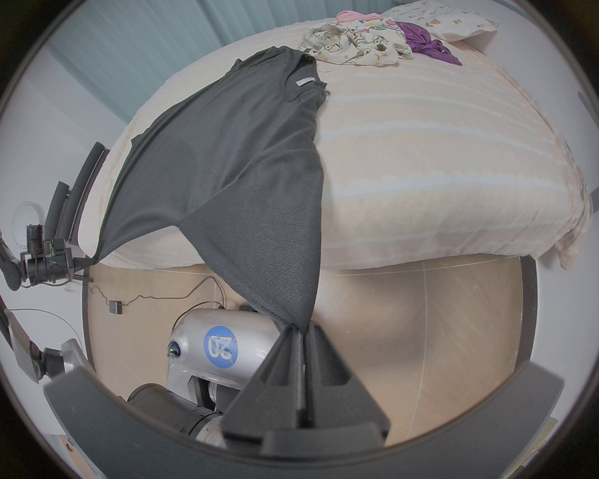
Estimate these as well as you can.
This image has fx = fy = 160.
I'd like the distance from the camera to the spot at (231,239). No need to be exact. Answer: Depth: 13 centimetres.
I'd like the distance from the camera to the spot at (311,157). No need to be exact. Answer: Depth: 14 centimetres.
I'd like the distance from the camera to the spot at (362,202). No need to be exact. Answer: Depth: 15 centimetres.
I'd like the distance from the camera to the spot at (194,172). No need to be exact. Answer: Depth: 18 centimetres.
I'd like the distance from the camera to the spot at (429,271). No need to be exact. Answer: Depth: 47 centimetres.
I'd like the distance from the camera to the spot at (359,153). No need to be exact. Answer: Depth: 15 centimetres.
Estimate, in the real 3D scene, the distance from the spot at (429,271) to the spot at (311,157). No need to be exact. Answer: Straight line: 58 centimetres.
